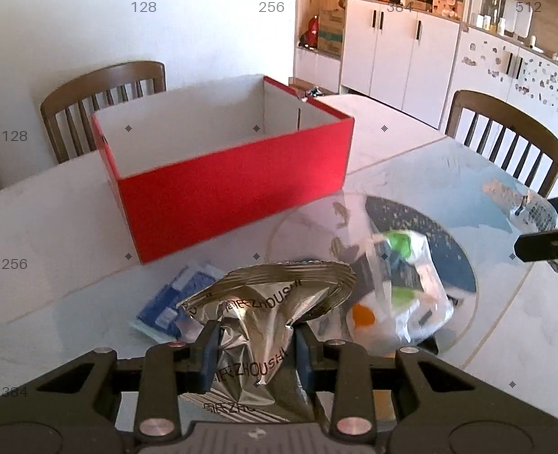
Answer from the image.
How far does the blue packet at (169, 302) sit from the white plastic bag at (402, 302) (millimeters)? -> Roughly 200 millimeters in a straight line.
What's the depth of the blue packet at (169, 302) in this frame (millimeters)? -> That's 286 millimeters.
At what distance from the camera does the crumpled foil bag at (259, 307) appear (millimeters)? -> It's roughly 145 millimeters from the lens.
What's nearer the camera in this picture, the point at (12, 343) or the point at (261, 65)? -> The point at (12, 343) is the nearer one.
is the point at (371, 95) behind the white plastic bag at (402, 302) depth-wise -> Yes
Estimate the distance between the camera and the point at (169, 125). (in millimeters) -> I'd estimate 467 millimeters.
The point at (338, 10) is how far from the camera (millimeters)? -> Its depth is about 2424 millimeters.
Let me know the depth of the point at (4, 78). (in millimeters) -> Close to 728 millimeters.
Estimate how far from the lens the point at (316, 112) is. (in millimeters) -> Looks like 437 millimeters.
